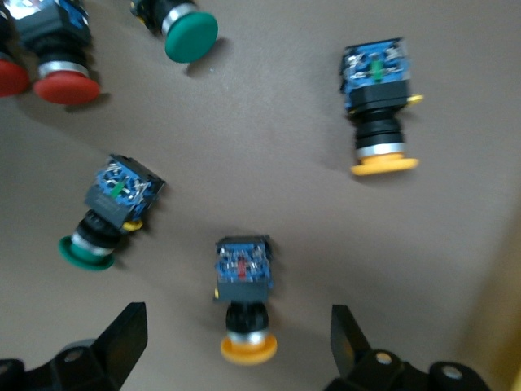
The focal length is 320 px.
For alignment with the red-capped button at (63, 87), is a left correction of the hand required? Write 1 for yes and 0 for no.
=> 1
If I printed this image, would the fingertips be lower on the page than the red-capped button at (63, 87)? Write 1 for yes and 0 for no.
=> 1.
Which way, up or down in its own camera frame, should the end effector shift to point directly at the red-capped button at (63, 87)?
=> In this camera frame, the fingers aim at the red-capped button at (63, 87) once they move up.
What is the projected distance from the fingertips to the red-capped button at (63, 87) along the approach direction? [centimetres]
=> The gripper's remaining advance to be level with the red-capped button at (63, 87) is 5.1 cm.
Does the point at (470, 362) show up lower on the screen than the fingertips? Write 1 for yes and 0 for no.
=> 1.
